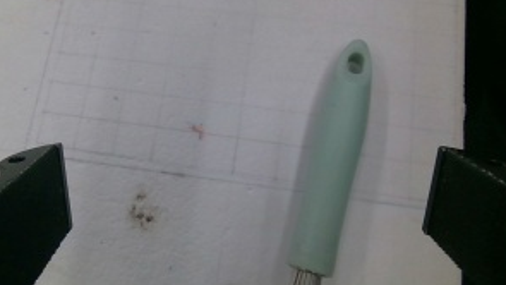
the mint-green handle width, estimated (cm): 2.5
